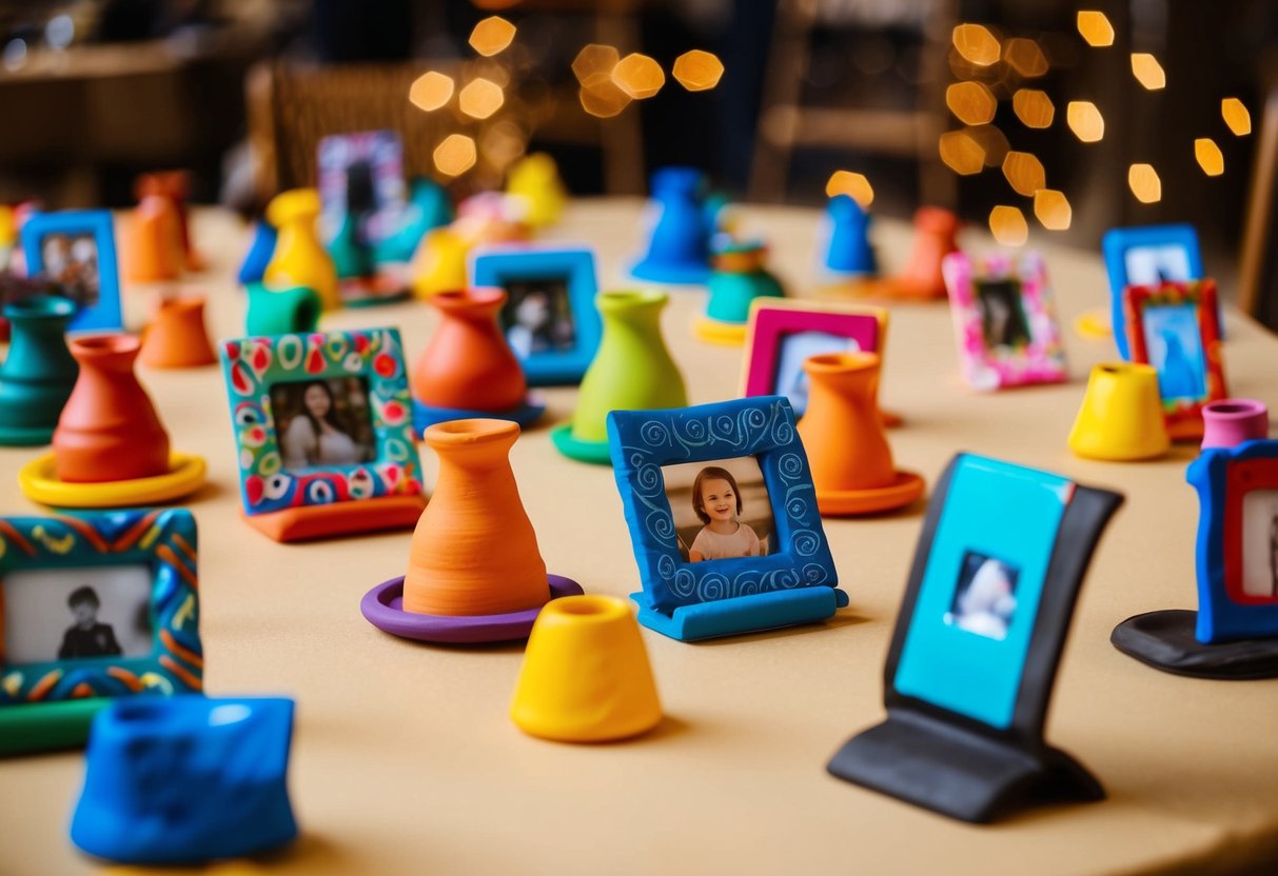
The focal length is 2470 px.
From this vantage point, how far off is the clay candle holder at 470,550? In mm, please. It's 999mm away.
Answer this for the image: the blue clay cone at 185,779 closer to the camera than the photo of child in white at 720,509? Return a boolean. true
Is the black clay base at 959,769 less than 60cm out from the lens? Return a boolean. false
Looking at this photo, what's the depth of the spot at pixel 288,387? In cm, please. About 114.8cm from the camera.
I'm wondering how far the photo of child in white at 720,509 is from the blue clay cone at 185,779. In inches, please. 11.2in or so.
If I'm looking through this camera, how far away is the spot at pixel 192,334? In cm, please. It's roughly 150.5cm from the lens.
